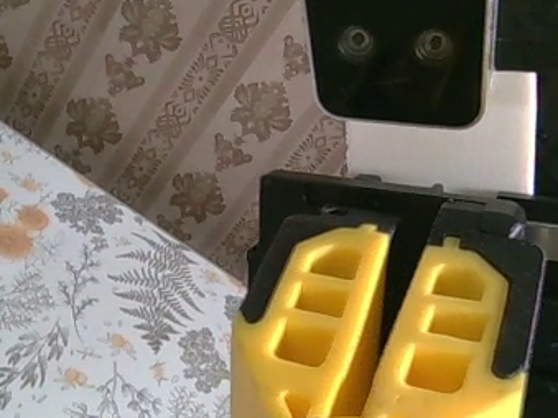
From where this photo was taken, how far away is the point at (129, 35) (cm)? Tell me briefly.
About 66.9 centimetres.
In this image, is the point at (209, 277) over 40 centimetres away from the camera?
yes
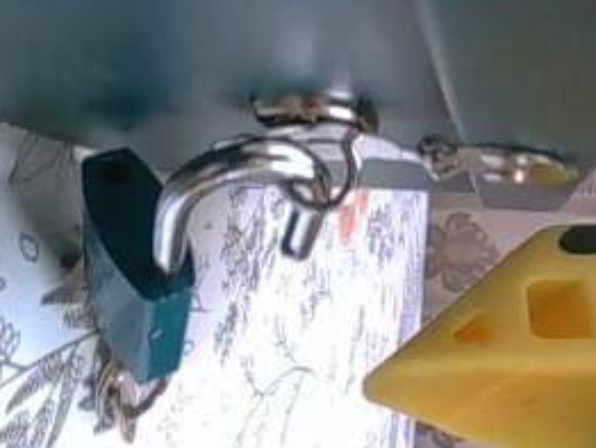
From where this photo was taken, how far away is the point at (417, 251) (cm)? Tell me briefly.
About 68.2 centimetres.
In this image, is the point at (5, 339) over 6.6 centimetres away from the camera?
yes
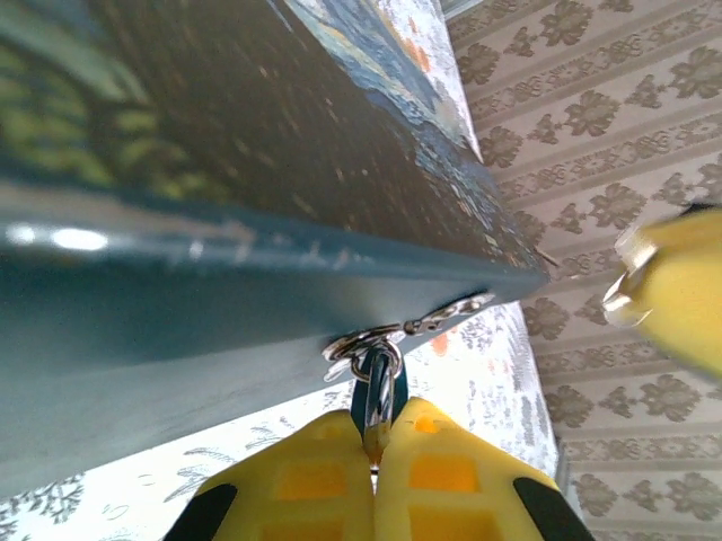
From where this photo was taken, how far away is the point at (631, 193) (cm)? Tell me briefly.
About 61.6 centimetres.
In this image, is the point at (285, 435) over 28 centimetres away from the camera?
no
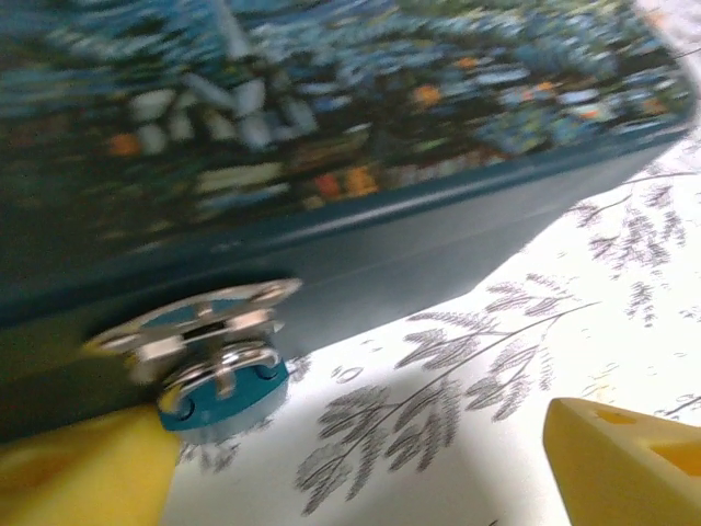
From where this photo was taken, how far away is the point at (540, 403) (cm)? Tell me briefly.
About 12.5 centimetres.
In this image, is the point at (459, 317) over 20 centimetres away from the camera?
no
